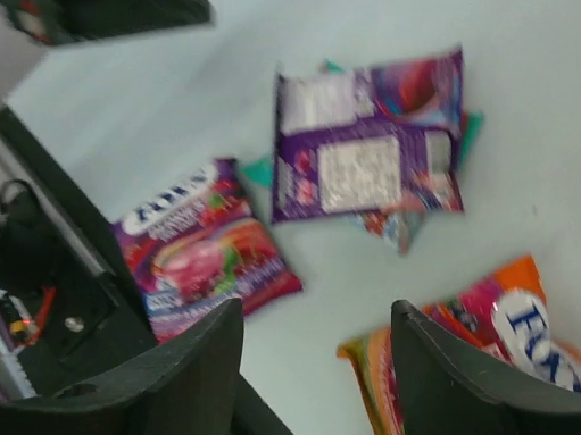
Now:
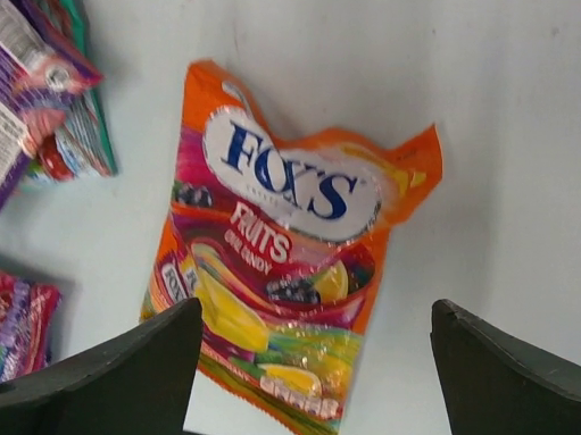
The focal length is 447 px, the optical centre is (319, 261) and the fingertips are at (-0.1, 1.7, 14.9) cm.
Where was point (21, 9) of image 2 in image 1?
[452, 147]
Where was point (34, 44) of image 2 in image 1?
[445, 169]
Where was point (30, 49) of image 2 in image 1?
[441, 169]
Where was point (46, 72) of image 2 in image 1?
[438, 186]
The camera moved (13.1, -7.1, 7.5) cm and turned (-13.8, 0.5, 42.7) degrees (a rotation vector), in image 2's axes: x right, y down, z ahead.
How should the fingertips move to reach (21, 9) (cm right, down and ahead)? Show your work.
Same point in image 1: (452, 147)
Lens distortion: small
Corrected for the turn = (452, 147) rotated by (13.8, -0.5, -42.7) degrees = (296, -37)
Parallax in x = 296 - 21 = 275 px
Pixels from centre = 296 - 319 = -23 px
Depth = (focal length * move right - pixels from centre * move ahead) / parallax = (447 * 13.1 - (-23) * 7.5) / 275 = (5855.7 - (-172.5)) / 275 = 6028.2 / 275 = 21.9 cm
Right of the camera ≈ -14.8 cm
Down from the camera ≈ -12.5 cm
From the fingertips = (right, down, depth) - fingertips = (-14.8, -12.5, 21.9) - (-0.1, 1.7, 14.9) = (-14.7, -14.2, 7.0) cm
If I closed now, would that point be between the fingertips? no
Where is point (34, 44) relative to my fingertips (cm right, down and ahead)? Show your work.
Same point in image 1: (445, 169)
Lens distortion: small
Corrected for the turn = (445, 169) rotated by (13.8, -0.5, -42.7) degrees = (307, -10)
Parallax in x = 307 - 34 = 273 px
Pixels from centre = 307 - 319 = -12 px
Depth = (focal length * move right - pixels from centre * move ahead) / parallax = (447 * 13.1 - (-12) * 7.5) / 273 = (5855.7 - (-90)) / 273 = 5945.7 / 273 = 21.8 cm
Right of the camera ≈ -14.1 cm
Down from the camera ≈ -10.7 cm
From the fingertips = (right, down, depth) - fingertips = (-14.1, -10.7, 21.8) - (-0.1, 1.7, 14.9) = (-14.0, -12.4, 6.9) cm
If I closed now, would that point be between the fingertips? no
